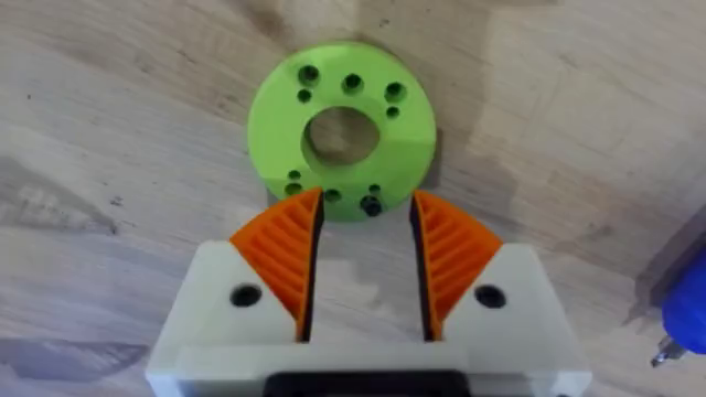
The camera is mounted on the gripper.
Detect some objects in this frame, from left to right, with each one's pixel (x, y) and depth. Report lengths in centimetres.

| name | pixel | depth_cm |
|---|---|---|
| green round disc | [366, 78] | 17.5 |
| black screw | [372, 206] | 20.7 |

